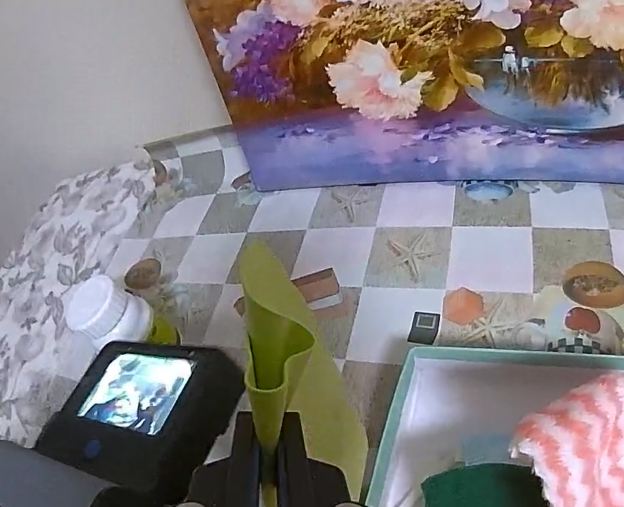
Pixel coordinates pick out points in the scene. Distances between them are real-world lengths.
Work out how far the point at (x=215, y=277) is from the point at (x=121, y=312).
approx 12.4 cm

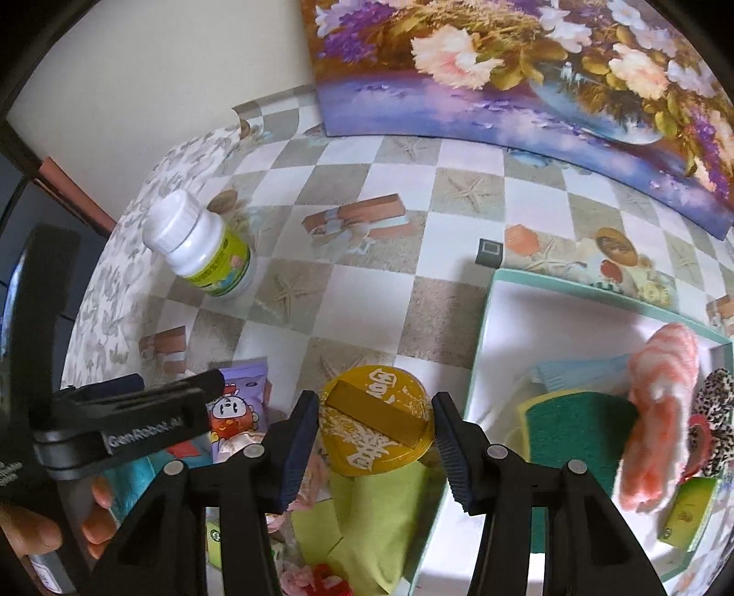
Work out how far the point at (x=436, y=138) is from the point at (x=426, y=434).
approx 29.1 cm

